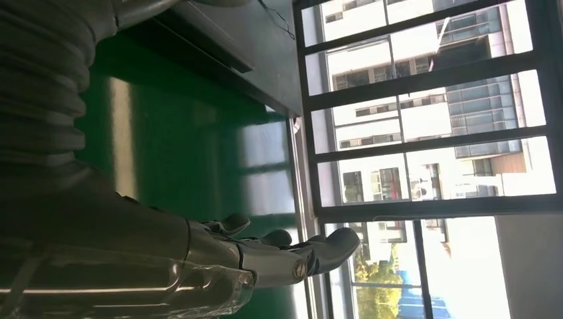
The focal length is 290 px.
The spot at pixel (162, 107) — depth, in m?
About 0.382 m from the camera.

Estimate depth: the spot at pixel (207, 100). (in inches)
The depth is 18.6 in.

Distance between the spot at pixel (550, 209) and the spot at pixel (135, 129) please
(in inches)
Close to 98.2 in.

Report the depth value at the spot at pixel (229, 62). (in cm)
The depth is 41.1 cm.

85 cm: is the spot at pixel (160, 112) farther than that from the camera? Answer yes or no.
No.

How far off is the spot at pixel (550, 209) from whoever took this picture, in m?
Estimated at 1.861 m.

